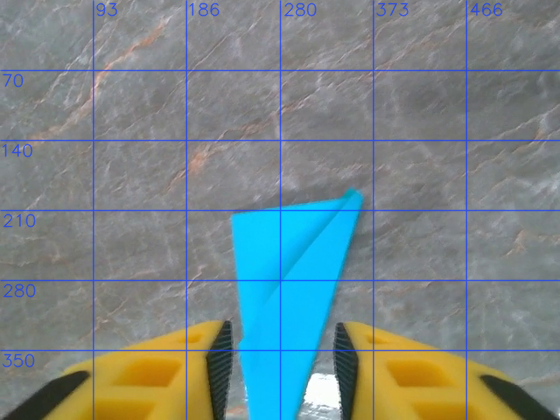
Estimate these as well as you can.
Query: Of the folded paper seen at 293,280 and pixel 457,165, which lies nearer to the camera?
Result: pixel 457,165
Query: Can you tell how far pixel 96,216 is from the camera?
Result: approx. 266 mm
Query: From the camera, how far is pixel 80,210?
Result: approx. 272 mm
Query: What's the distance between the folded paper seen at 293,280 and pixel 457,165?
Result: approx. 110 mm
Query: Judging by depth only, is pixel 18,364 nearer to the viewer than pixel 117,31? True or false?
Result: false
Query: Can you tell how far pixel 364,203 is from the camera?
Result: approx. 194 mm
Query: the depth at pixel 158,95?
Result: approx. 244 mm
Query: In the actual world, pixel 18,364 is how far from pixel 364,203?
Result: approx. 333 mm
